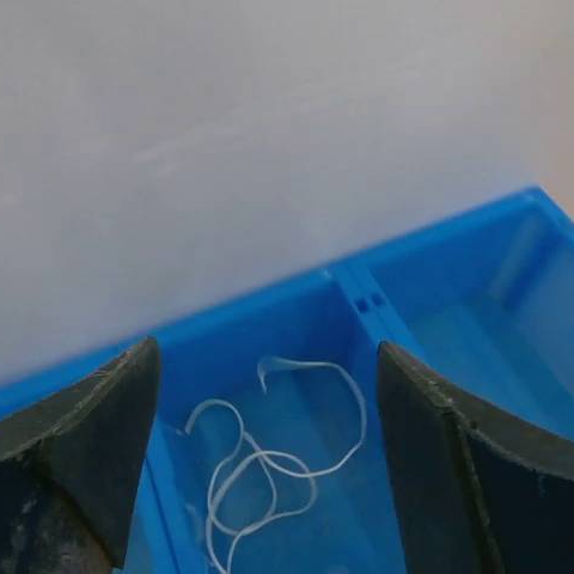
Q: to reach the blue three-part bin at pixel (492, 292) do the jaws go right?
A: yep
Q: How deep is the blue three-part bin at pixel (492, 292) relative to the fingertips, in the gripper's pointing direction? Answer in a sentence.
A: The blue three-part bin at pixel (492, 292) is 187 millimetres ahead.
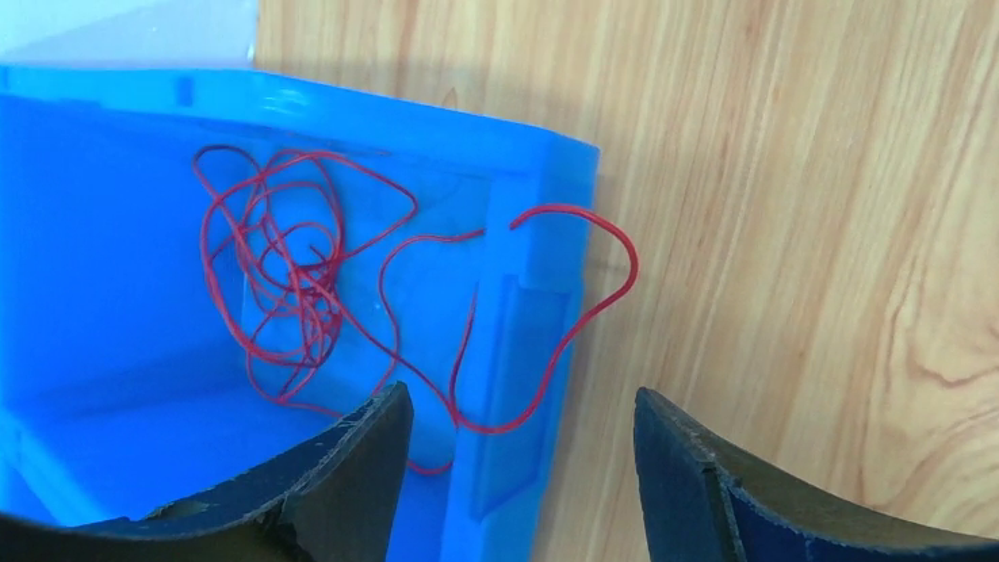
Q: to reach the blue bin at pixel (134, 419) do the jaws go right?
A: nope
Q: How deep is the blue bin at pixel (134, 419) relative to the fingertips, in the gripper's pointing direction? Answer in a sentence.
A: The blue bin at pixel (134, 419) is 53 millimetres ahead.
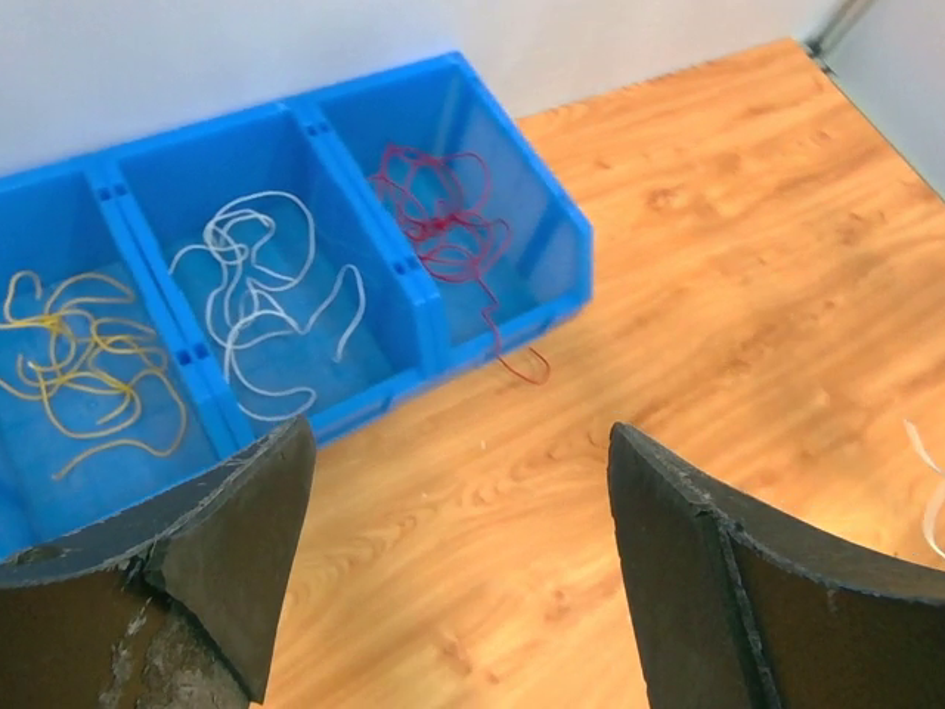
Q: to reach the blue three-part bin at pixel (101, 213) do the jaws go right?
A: nope
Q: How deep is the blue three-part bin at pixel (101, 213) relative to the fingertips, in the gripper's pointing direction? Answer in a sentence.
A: The blue three-part bin at pixel (101, 213) is 263 millimetres ahead.
